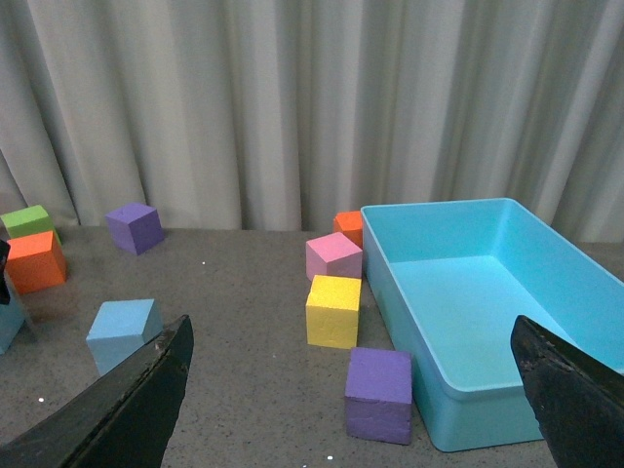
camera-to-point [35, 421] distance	38.1 centimetres
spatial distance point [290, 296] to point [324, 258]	7.8 centimetres
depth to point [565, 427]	8.2 centimetres
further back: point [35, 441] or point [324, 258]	Point [324, 258]
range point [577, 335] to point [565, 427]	46.4 centimetres
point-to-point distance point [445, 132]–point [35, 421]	64.1 centimetres
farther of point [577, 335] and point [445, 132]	Point [445, 132]
